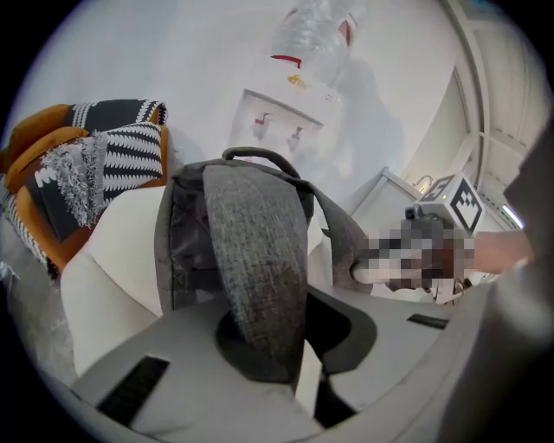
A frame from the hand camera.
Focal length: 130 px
What's the depth of the surface at (273, 125) in this frame, in m?
About 0.331 meters.

What depth does the camera see the surface at (210, 154) at, in m?
About 0.585 meters.

The surface at (212, 138) — depth, in m?
About 0.536 meters.

From where this photo was taken, how far away is the surface at (399, 160), in m?
About 0.783 meters.

